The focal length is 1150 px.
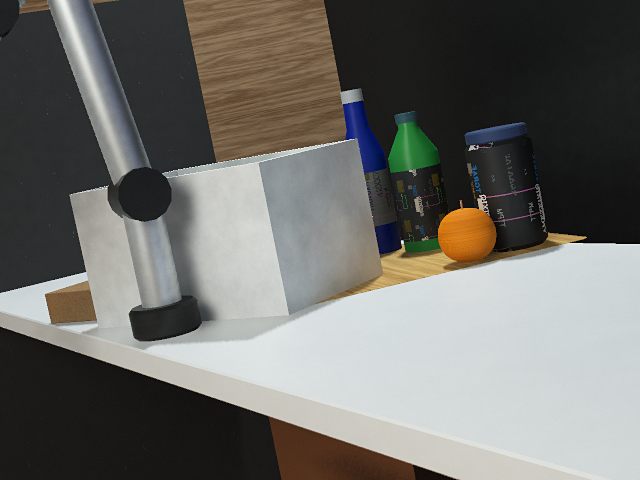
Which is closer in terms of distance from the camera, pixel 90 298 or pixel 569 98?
pixel 90 298

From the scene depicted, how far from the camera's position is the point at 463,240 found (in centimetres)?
134.8

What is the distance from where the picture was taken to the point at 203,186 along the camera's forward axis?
4.234 feet

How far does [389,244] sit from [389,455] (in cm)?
82.8

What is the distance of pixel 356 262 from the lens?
54.11 inches

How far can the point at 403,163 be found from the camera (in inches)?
60.47

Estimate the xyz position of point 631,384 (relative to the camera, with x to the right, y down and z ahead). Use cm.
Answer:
(20.3, 9.4, 74.9)

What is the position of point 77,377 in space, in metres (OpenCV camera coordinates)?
(-0.455, 0.258, 2.158)

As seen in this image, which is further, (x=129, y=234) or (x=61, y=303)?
(x=61, y=303)

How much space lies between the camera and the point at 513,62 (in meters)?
1.92

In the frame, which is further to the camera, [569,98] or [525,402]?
[569,98]

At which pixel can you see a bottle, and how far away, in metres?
[417, 185], 1.535 metres

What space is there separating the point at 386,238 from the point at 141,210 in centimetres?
45.4

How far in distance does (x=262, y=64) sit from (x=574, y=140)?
2556mm

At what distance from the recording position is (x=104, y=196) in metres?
1.38

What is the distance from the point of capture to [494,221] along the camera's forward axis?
4.583 ft

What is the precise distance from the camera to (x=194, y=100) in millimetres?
2263

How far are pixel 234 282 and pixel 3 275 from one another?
932 mm
